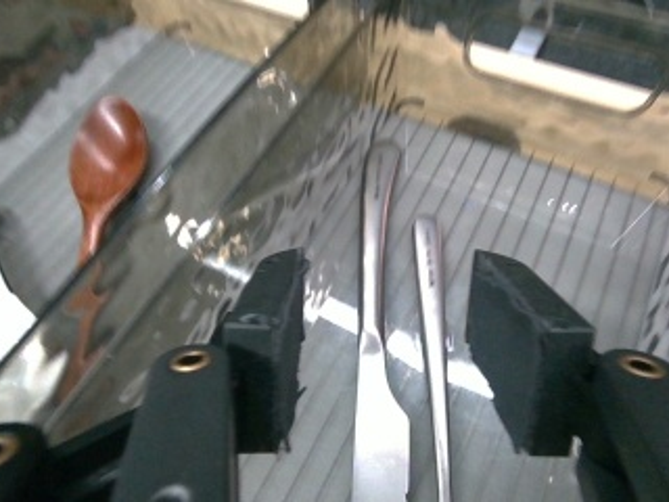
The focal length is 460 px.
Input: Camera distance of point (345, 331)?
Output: 0.198 meters or so.
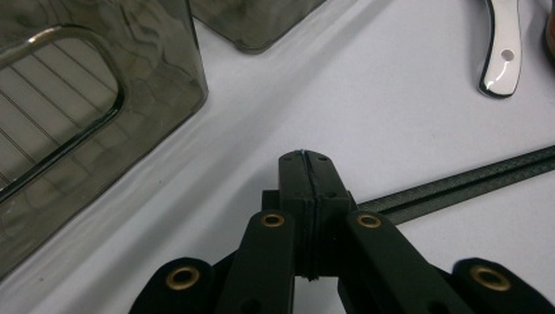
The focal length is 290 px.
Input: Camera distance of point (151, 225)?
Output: 0.105 meters or so.
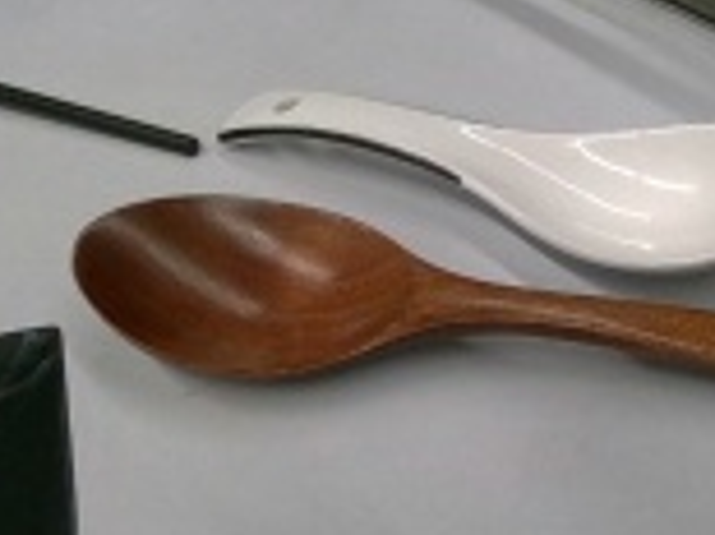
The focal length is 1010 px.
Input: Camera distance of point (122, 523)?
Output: 0.173 meters or so.
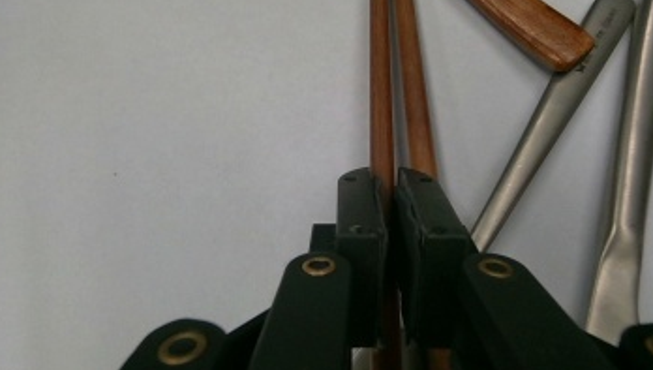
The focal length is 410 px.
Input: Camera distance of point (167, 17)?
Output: 0.143 meters or so.
